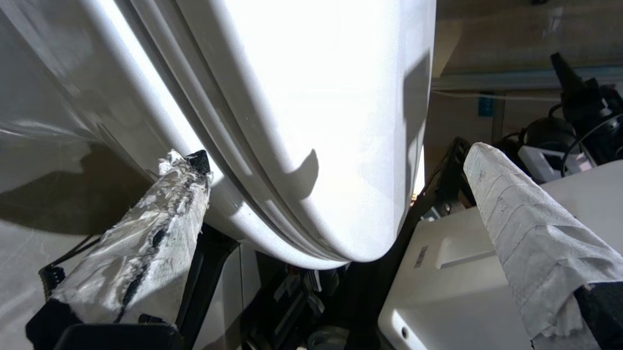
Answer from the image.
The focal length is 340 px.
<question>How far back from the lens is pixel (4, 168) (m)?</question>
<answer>Close to 0.419 m.</answer>
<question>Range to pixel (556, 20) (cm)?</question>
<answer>Maybe 109.9 cm.</answer>
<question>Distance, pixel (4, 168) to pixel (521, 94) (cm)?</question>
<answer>The distance is about 117.9 cm.</answer>
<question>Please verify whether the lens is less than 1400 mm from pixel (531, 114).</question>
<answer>Yes.</answer>
